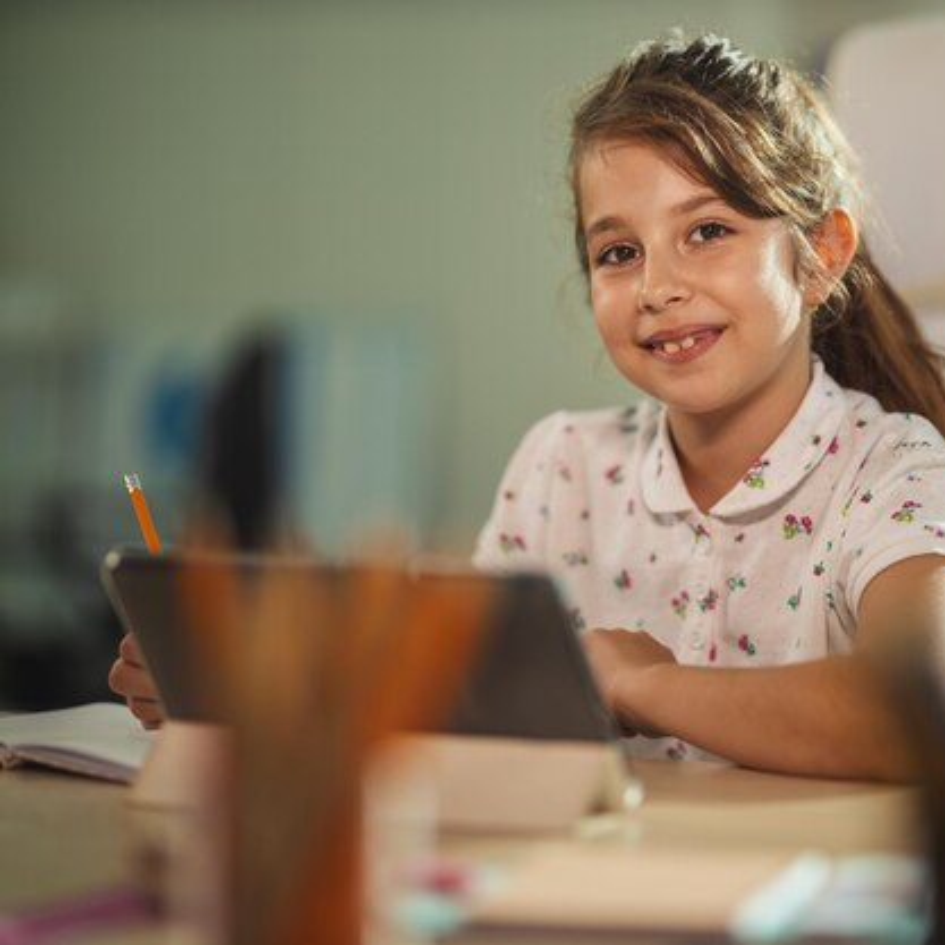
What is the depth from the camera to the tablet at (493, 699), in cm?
139.2
